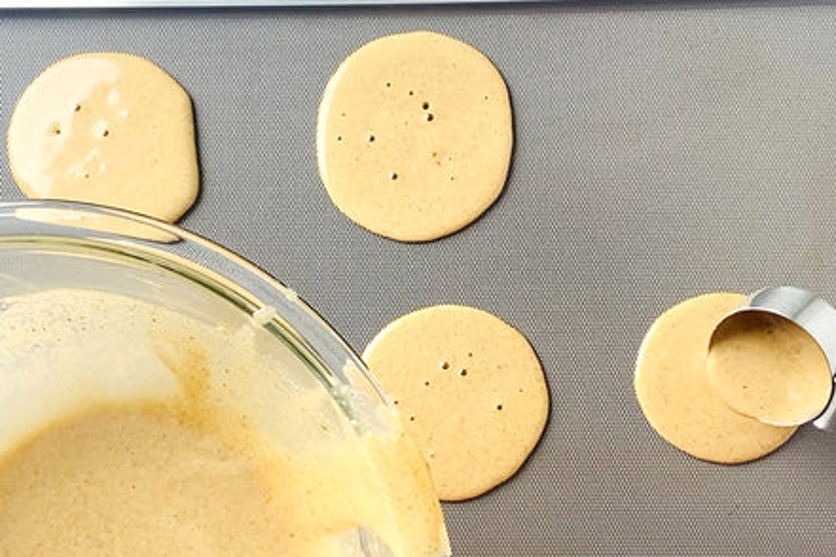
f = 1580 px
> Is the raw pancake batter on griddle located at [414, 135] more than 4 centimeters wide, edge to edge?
yes
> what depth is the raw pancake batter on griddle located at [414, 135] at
73.1 centimeters
